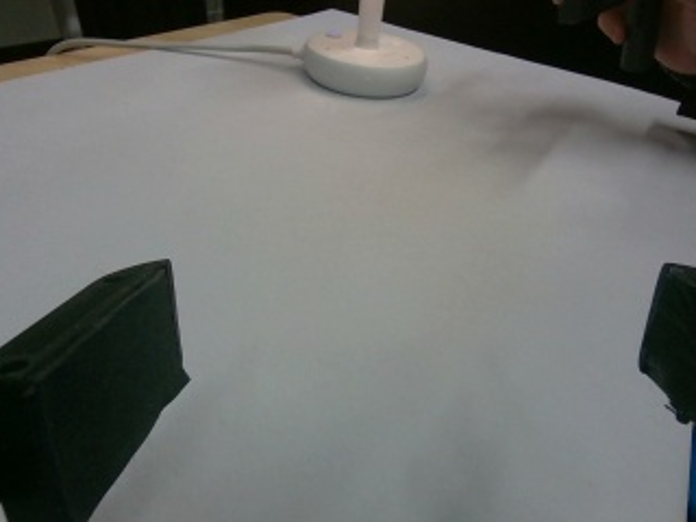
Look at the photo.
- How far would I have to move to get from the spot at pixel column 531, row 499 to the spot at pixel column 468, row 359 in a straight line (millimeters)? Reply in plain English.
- The spot at pixel column 531, row 499 and the spot at pixel column 468, row 359 sit about 60 millimeters from each other.
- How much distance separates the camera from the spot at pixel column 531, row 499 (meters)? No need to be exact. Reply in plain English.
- The camera is separated from the spot at pixel column 531, row 499 by 0.16 meters.
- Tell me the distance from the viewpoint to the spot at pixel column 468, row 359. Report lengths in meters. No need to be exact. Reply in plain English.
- The z-distance from the camera to the spot at pixel column 468, row 359 is 0.20 meters.
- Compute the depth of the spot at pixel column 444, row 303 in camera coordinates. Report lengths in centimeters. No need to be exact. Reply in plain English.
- The camera sees the spot at pixel column 444, row 303 at a depth of 23 centimeters.
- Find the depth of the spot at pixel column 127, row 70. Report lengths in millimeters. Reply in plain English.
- From the viewpoint of this photo, the spot at pixel column 127, row 70 is 424 millimeters away.
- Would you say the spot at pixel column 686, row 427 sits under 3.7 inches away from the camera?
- nope
